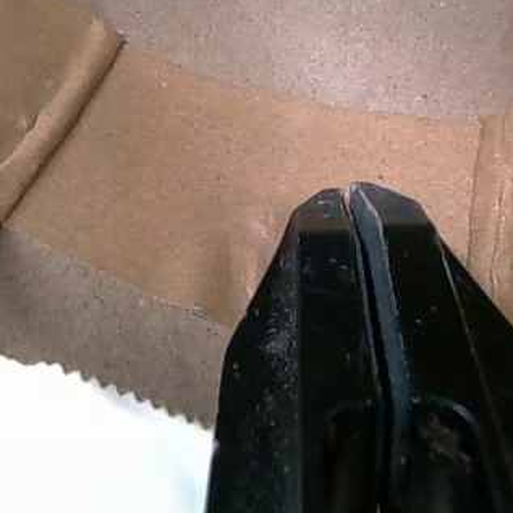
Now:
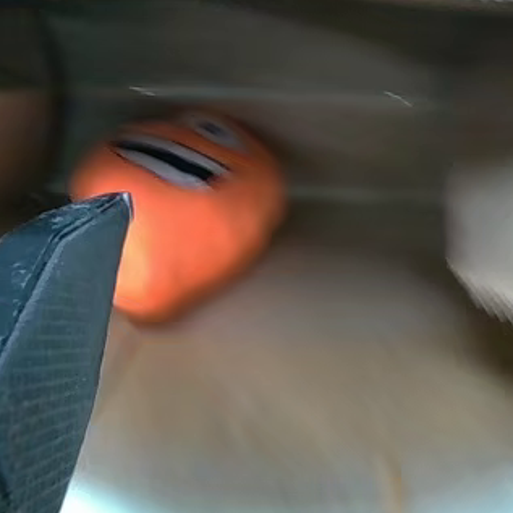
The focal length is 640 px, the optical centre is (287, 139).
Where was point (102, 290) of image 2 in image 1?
on the gripper
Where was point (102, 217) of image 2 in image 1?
on the gripper
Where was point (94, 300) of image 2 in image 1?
on the gripper
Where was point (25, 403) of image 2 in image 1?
on the gripper
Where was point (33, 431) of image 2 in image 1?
on the gripper
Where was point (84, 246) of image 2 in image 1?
on the gripper
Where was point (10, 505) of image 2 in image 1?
on the gripper
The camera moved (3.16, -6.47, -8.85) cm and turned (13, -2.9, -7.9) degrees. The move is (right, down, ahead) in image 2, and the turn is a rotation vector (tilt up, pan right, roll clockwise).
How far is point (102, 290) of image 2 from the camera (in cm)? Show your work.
Same point in image 1: it moves with the camera, so can't triangulate
Estimated depth ≈ 8.9 cm
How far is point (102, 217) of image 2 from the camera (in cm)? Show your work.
Same point in image 1: it moves with the camera, so can't triangulate
Estimated depth ≈ 9.0 cm
